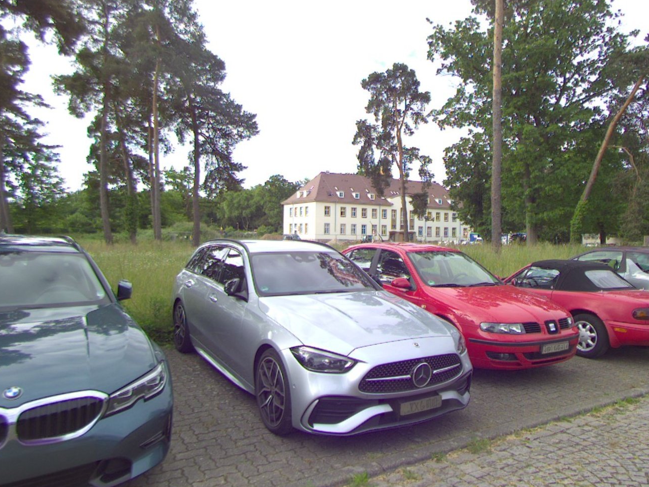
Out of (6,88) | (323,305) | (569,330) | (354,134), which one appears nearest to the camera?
(323,305)

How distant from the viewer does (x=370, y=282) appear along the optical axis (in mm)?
5544

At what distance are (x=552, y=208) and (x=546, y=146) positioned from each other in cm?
830

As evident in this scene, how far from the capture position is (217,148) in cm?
4894

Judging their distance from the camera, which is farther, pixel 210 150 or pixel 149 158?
pixel 210 150

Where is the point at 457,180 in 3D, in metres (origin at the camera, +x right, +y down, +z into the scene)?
(19.85, -8.91, 72.46)

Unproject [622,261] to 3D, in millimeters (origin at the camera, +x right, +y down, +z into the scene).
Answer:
(5404, 316, 8751)

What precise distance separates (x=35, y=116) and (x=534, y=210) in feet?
160

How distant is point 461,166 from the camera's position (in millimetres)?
72127

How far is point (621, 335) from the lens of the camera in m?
6.21

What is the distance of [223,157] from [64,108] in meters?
15.5

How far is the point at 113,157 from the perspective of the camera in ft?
173

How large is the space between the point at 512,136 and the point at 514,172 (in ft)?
11.7

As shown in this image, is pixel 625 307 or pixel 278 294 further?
pixel 625 307

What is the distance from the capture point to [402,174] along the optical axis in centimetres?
5942

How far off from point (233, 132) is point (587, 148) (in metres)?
34.7

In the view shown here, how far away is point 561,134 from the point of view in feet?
147

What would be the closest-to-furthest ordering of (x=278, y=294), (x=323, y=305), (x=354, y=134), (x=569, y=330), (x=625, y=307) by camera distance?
(x=323, y=305)
(x=278, y=294)
(x=569, y=330)
(x=625, y=307)
(x=354, y=134)

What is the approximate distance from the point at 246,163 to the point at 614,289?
46.8m

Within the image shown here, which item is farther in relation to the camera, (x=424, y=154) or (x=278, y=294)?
(x=424, y=154)

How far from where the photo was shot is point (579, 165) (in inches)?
1723

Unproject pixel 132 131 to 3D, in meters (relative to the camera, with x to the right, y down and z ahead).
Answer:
(-20.30, -11.40, 52.83)

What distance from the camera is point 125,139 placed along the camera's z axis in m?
53.5
